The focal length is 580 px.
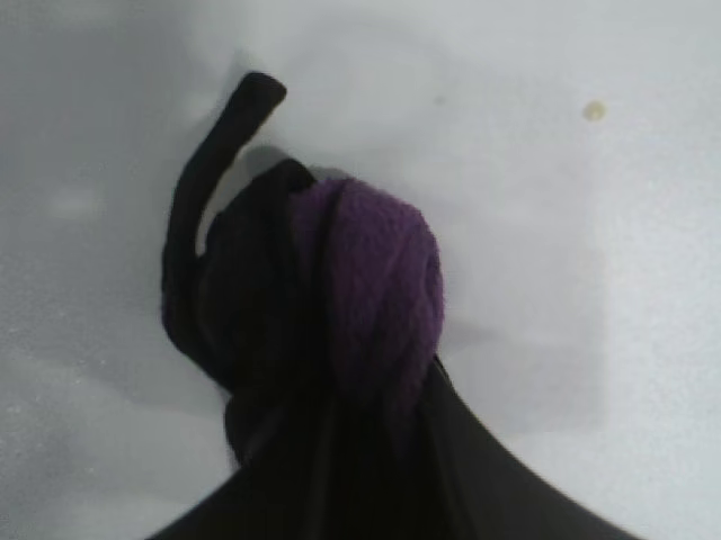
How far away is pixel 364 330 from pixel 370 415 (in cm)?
1.5

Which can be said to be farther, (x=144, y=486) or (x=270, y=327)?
(x=144, y=486)

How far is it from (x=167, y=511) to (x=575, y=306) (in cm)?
10.0

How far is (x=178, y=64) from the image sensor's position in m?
0.12

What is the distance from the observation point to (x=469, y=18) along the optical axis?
0.375ft

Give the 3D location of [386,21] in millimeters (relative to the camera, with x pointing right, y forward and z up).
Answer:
(5, 115, 47)

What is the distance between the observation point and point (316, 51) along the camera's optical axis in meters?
0.12

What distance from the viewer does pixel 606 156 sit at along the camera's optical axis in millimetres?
117

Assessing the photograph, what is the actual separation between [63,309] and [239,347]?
0.04m

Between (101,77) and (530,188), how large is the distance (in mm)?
90

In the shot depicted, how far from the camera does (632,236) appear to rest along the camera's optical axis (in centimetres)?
11.9

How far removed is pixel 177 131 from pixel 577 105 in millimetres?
81

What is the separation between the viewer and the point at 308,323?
0.10 m

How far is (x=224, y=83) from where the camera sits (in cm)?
11.7

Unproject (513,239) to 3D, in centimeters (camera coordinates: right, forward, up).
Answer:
(3.1, 12.0, 0.4)

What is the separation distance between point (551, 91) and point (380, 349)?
0.06 meters

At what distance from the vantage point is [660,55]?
114 mm

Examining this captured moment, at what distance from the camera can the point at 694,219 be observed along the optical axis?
0.12 m

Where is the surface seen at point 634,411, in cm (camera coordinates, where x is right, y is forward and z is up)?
(5.8, 12.5, -3.3)
